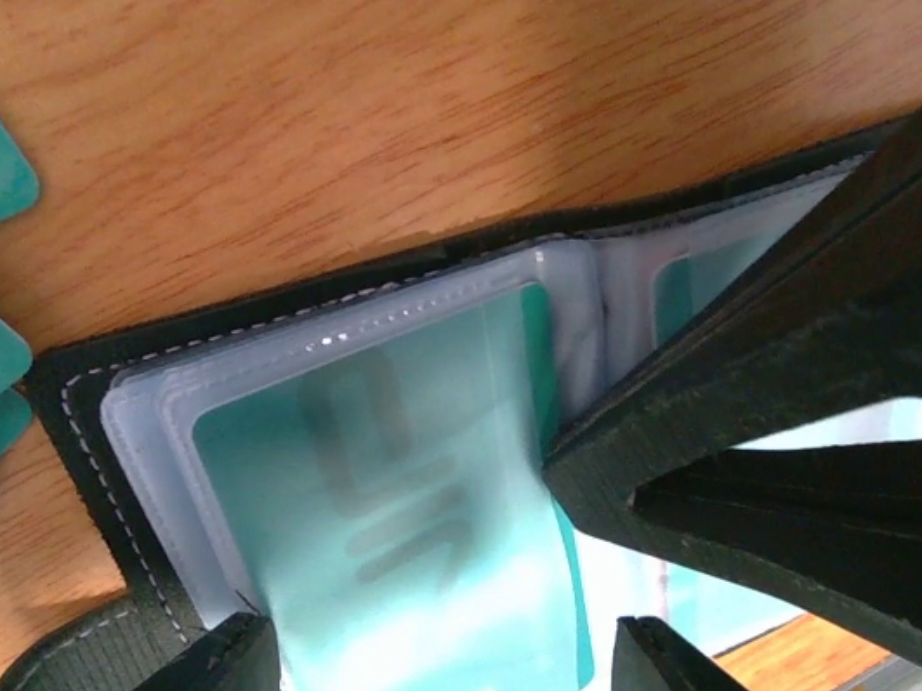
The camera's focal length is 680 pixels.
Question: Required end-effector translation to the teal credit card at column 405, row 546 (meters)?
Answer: Left by 0.006 meters, up by 0.009 meters, forward by 0.013 meters.

